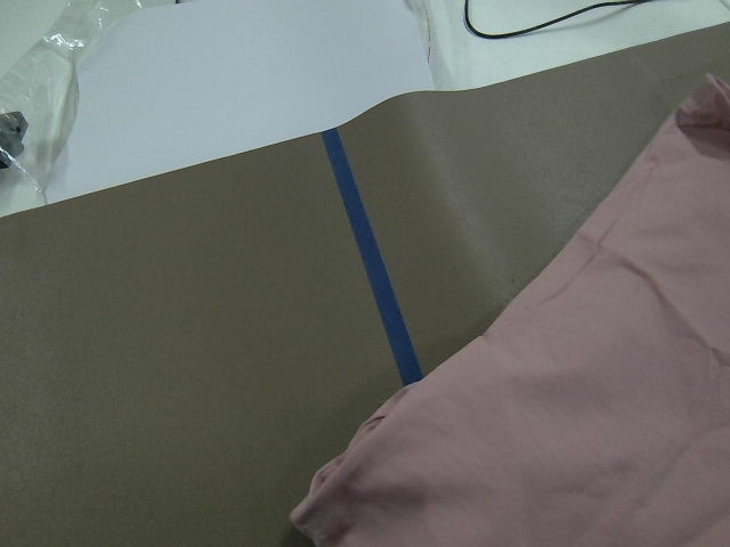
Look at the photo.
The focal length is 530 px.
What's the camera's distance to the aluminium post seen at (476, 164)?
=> The camera can't see the aluminium post from here.
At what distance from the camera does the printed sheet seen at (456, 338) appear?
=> I'd need a view that shows the printed sheet, and this one doesn't.
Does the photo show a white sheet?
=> yes
